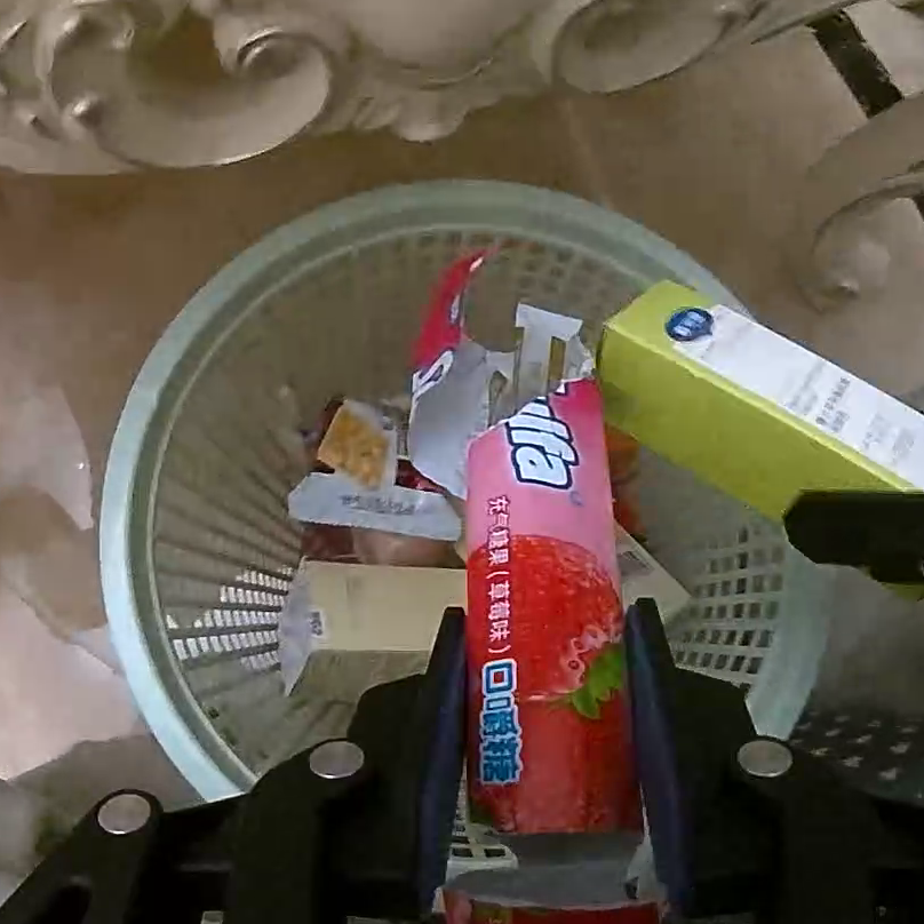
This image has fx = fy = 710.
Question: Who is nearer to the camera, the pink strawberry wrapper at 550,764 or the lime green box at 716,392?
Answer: pink strawberry wrapper

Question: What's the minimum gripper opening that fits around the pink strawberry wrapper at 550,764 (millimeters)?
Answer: 24

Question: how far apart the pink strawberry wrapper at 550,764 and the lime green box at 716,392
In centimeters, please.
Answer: 8.8

